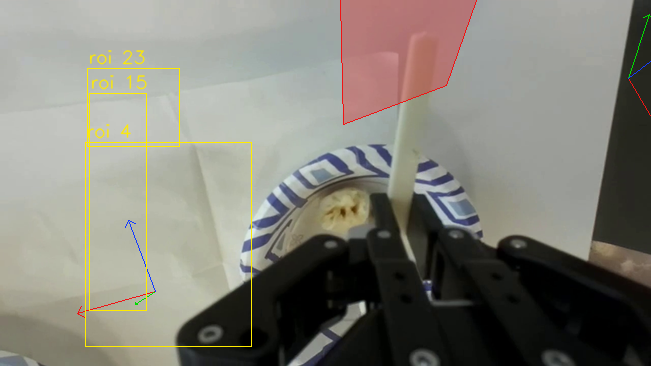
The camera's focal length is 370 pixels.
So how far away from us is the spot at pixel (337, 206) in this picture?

237 mm

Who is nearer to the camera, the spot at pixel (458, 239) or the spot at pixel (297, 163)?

the spot at pixel (458, 239)

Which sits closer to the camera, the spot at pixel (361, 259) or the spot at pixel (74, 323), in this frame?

the spot at pixel (361, 259)

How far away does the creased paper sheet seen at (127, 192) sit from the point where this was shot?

218 mm

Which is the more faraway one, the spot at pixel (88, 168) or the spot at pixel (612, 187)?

the spot at pixel (612, 187)

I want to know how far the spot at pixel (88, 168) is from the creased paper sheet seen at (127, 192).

25 mm

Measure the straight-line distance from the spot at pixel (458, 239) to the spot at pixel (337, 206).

118 mm

